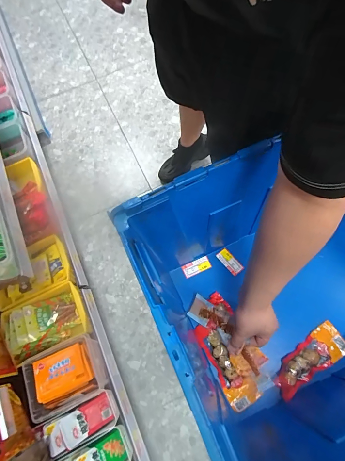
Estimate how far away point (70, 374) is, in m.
0.749
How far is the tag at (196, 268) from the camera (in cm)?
64.1
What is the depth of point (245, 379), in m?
0.544
